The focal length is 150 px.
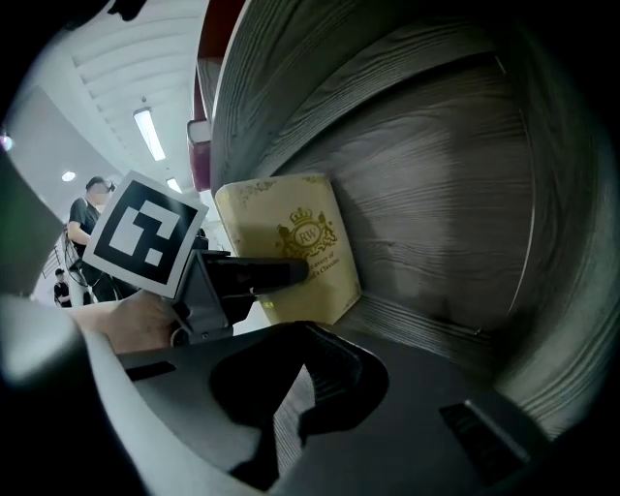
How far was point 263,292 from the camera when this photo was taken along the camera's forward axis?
125mm

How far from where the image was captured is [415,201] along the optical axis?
0.14 metres

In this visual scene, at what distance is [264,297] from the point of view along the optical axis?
5.83 inches

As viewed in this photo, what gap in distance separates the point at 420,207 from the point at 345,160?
11.5 centimetres

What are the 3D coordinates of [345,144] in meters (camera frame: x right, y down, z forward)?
(0.047, -0.137, 0.168)

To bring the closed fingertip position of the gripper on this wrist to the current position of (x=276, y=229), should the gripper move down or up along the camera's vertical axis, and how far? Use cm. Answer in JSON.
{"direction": "up", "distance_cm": 7.4}

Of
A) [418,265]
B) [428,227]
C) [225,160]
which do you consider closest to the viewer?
[428,227]

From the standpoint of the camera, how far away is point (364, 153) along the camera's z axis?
0.509 ft

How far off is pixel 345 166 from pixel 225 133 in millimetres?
180

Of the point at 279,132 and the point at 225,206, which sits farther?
the point at 279,132

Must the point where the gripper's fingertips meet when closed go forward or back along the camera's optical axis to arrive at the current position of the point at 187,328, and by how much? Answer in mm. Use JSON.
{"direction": "back", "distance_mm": 35}

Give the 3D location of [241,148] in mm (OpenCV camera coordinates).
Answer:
(-126, -184, 226)

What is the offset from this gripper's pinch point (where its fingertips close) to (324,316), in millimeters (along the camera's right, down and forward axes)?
(25, 35, 73)

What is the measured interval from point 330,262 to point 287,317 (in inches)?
3.36

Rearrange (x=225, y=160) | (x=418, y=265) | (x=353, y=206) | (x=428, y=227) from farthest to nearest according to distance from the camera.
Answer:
(x=225, y=160) → (x=353, y=206) → (x=418, y=265) → (x=428, y=227)

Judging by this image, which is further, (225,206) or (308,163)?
(308,163)

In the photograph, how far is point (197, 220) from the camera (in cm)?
7.9

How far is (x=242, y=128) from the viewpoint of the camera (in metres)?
0.17

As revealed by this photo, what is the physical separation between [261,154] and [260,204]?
0.22 m

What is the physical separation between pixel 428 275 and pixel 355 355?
0.516ft

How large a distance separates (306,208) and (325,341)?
0.448ft

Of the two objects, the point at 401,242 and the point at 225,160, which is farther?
the point at 225,160

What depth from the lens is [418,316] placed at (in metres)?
0.17

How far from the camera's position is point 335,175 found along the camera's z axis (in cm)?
20.5

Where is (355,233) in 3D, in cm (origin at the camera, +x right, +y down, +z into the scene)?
(7.1, -2.3, 22.4)

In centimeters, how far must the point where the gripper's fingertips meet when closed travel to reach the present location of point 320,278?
7.4

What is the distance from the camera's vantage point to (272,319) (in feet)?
0.49
